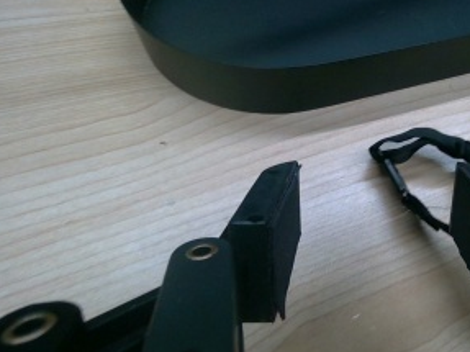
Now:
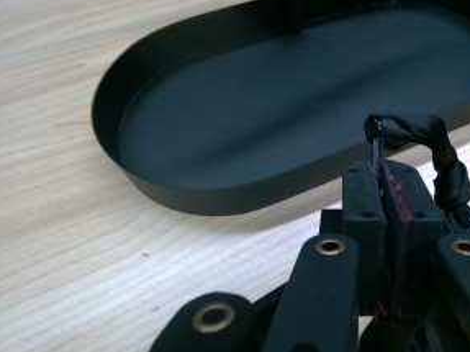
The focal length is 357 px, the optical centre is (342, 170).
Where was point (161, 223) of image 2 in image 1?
[184, 112]
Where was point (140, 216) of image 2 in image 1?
[160, 102]
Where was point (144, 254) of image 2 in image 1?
[162, 142]
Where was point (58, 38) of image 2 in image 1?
out of view
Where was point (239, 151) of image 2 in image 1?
[282, 47]
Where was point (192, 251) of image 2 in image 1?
[219, 146]
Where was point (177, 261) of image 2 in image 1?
[201, 154]
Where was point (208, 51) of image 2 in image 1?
out of view
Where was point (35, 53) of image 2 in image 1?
out of view
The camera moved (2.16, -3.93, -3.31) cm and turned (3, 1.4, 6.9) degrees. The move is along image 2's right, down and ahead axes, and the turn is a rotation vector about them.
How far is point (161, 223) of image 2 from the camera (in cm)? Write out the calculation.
Same point in image 1: (184, 112)
Lens distortion: small
Corrected for the turn = (184, 112) rotated by (-3, -1.4, -6.9) degrees = (170, 150)
Shift in y = 150 - 223 = -73 px
Pixels from centre = 150 - 170 = -20 px
Depth = (focal length · move down - pixels from centre · move ahead) / shift = (357 · (-3.93) - (-20) · (-3.31)) / (-73) = (-1403.01 - 66.2) / (-73) = -1469.21 / (-73) = 20.1 cm
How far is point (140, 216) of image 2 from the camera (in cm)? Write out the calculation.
Same point in image 1: (160, 102)
Lens distortion: small
Corrected for the turn = (160, 102) rotated by (-3, -1.4, -6.9) degrees = (144, 143)
Shift in y = 143 - 216 = -73 px
Pixels from centre = 143 - 170 = -27 px
Depth = (focal length · move down - pixels from centre · move ahead) / shift = (357 · (-3.93) - (-27) · (-3.31)) / (-73) = (-1403.01 - 89.37) / (-73) = -1492.38 / (-73) = 20.4 cm
